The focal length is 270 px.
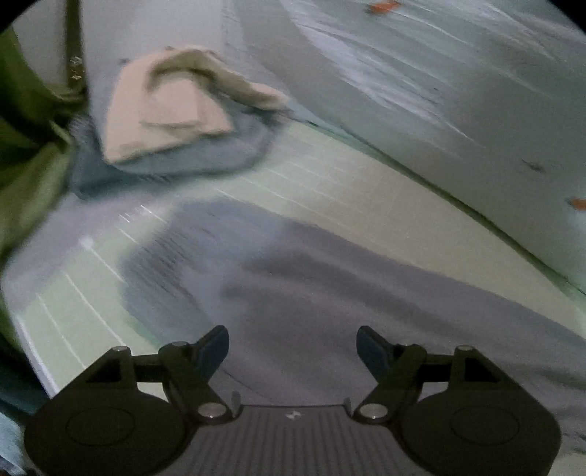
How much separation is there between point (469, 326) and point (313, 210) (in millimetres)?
247

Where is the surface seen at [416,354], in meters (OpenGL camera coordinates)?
(0.047, -0.035, -0.088)

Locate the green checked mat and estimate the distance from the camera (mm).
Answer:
[329, 183], 407 mm

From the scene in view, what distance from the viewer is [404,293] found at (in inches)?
10.54

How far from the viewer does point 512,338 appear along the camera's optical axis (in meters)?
0.251

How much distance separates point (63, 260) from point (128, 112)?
21.4cm

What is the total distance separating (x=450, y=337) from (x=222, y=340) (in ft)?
0.774

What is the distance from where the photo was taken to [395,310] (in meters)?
0.251

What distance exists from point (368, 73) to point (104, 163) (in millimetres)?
454

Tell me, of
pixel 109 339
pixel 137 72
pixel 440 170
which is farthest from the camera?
pixel 440 170

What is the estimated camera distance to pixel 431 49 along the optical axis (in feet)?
0.917

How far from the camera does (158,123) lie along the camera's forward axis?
294 mm

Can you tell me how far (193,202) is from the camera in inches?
13.22

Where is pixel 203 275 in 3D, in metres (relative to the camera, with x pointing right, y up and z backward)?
(-0.084, -0.015, -0.262)

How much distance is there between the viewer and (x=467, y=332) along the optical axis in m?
0.247

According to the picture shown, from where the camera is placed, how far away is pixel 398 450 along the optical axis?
43 millimetres

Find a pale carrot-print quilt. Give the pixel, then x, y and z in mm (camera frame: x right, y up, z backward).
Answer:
(439, 91), at (247, 273, -325)

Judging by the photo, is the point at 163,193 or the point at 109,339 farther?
the point at 163,193

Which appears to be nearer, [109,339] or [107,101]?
[109,339]
